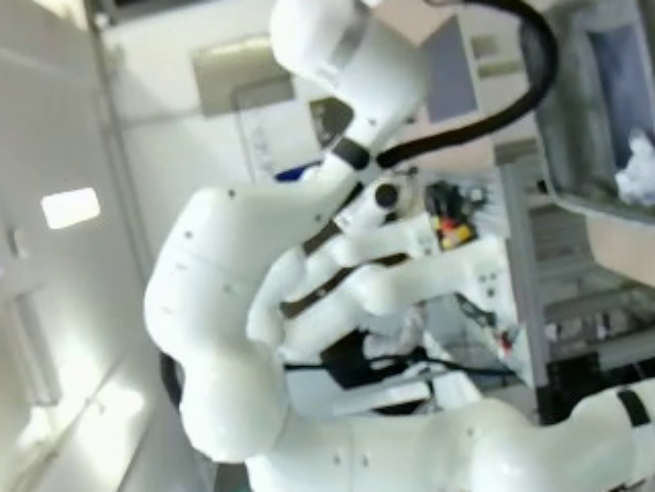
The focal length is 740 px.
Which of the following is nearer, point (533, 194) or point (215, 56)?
point (533, 194)

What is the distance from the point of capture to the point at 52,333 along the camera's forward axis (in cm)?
371.6

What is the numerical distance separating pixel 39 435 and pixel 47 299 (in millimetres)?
813

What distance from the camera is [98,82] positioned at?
576.6cm

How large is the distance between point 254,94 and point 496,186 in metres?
4.30

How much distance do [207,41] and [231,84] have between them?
1.351ft

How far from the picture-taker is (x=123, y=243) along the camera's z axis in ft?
17.94

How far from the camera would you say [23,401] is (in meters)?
3.19

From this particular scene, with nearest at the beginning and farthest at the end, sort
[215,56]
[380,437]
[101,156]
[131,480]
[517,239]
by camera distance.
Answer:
[380,437]
[517,239]
[131,480]
[101,156]
[215,56]

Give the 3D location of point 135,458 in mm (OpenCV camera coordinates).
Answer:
(-1209, 1307, 4457)

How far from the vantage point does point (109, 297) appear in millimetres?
4862

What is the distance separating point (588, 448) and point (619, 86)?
39.7 centimetres

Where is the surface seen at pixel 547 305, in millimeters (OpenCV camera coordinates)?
(634, 161, 2093)

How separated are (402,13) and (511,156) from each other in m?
0.67

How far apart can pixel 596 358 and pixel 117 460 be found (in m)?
3.03

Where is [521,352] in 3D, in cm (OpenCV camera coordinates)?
(52.8, 28.2, 198.0)

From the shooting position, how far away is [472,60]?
67.32 inches

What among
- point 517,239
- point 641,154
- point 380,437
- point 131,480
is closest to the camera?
point 641,154

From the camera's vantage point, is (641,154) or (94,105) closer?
(641,154)

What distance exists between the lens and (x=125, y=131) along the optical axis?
19.500ft

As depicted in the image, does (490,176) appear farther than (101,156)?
No

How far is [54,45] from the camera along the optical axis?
191.01 inches

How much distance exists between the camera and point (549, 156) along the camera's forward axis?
0.85 meters
